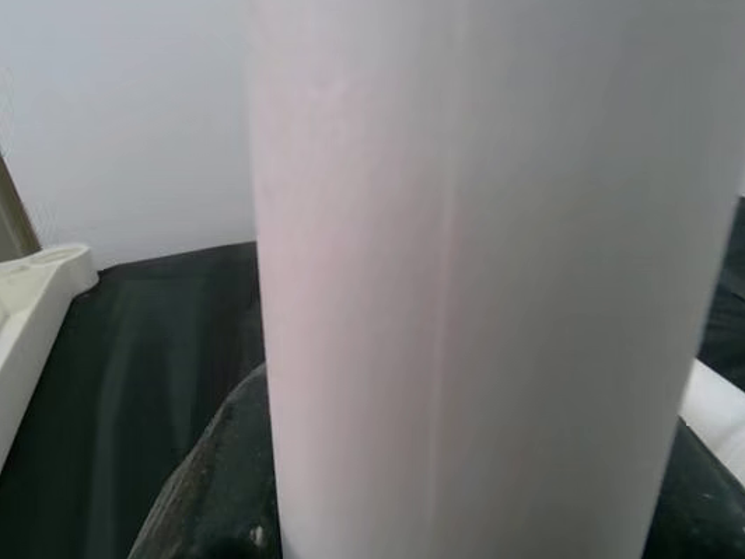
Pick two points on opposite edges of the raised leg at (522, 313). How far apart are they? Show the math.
Actual size ≈ 4.6 cm
Edges: (262, 313), (706, 313)
Apparent size = 706 - 262 = 444 px
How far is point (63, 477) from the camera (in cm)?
25.5
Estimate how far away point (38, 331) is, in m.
0.387
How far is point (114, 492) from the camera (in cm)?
24.1
